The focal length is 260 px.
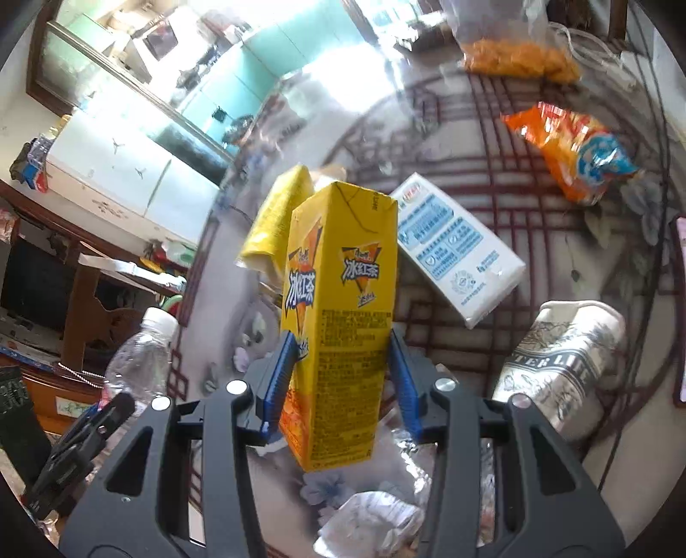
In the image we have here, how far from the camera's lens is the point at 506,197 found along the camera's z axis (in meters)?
0.184

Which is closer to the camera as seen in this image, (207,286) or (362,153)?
(362,153)

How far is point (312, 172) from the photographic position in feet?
0.981

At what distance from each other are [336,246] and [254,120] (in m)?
0.523

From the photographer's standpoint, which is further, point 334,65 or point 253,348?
point 334,65

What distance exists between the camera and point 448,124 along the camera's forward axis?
0.778 ft

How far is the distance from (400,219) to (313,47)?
2655mm

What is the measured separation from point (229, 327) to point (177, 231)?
5.221 ft

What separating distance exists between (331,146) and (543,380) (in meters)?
0.327

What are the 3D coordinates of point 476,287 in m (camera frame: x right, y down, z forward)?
(0.079, 0.011, 0.140)

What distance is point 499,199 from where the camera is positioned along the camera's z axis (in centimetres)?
18.7

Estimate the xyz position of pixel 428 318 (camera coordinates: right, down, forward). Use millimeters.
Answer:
(65, 37, 187)

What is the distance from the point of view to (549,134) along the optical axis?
13.9 centimetres

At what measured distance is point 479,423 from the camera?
5.7cm

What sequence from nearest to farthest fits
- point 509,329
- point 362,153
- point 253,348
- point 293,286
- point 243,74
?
point 293,286
point 509,329
point 253,348
point 362,153
point 243,74

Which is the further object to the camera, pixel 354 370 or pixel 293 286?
pixel 293 286

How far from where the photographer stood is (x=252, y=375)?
0.086 metres

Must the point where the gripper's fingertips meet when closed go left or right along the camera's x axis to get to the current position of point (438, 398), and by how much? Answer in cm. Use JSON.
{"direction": "right", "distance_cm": 2.9}

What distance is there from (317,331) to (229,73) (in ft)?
8.494

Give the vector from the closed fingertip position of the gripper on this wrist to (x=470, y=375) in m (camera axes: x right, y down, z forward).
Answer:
(0.088, 0.037, 0.028)

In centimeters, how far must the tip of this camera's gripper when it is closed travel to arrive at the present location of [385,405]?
8.8

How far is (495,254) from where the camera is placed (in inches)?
5.53

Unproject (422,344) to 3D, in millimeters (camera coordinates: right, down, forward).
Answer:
(59, 55, 182)

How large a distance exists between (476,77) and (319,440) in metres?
0.397

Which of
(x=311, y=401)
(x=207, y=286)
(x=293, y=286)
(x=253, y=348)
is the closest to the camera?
(x=311, y=401)

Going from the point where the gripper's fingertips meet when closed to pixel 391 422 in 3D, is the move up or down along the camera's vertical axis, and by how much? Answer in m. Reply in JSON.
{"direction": "down", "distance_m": 0.078}

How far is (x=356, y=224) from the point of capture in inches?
4.11
